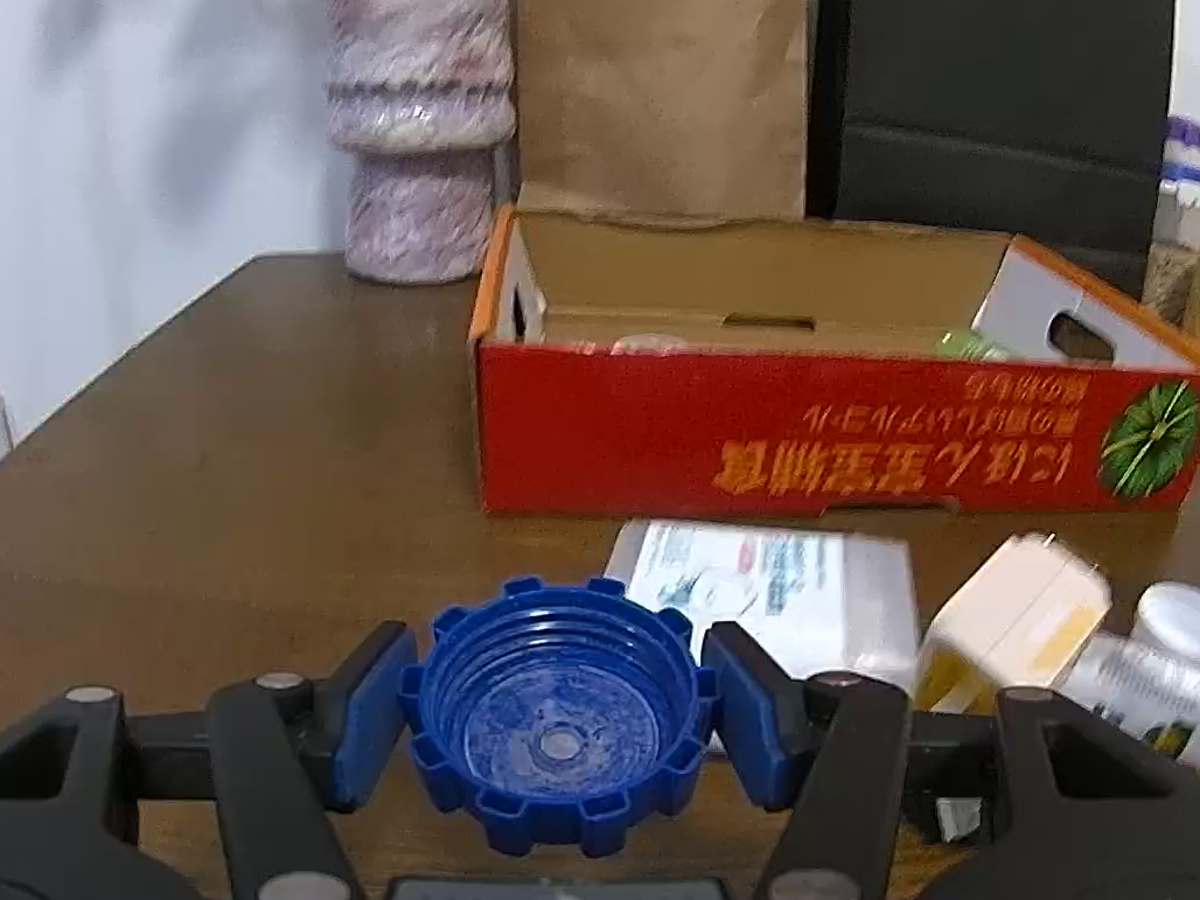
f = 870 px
Please say whether the blue ridged plastic cap at 557,709 is narrow enough for gripper fingers that open to 0.059 m.
Yes
Which is it for the brown paper bag at 661,34 to reach the blue ridged plastic cap at 557,709: farther from the camera, or closer to it?
Closer
To reach the cardboard box at 726,367 in this image, which way should the brown paper bag at 661,34 go vertically?
Down
In this photo, which way must the blue ridged plastic cap at 557,709 travel vertically to reach the brown paper bag at 661,34: up or down?
Up
quick depth q: does the cardboard box at 726,367 need to go farther from the cam or closer to the cam to get to the brown paper bag at 661,34?
Farther
